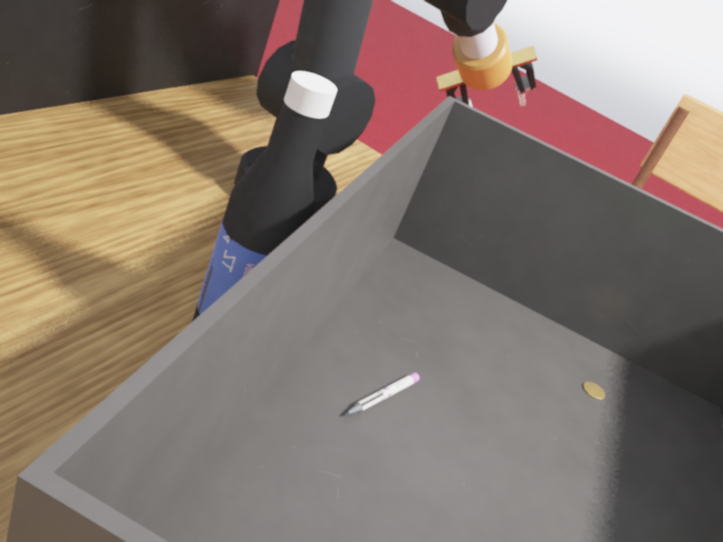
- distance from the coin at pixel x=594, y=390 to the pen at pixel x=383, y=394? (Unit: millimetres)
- 239 mm
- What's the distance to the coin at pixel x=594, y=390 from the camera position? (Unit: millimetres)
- 738 mm
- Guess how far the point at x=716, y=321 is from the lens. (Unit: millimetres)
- 763 mm
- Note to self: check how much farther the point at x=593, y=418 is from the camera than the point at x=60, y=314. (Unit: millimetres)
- 127 mm
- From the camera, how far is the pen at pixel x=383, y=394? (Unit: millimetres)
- 616 mm
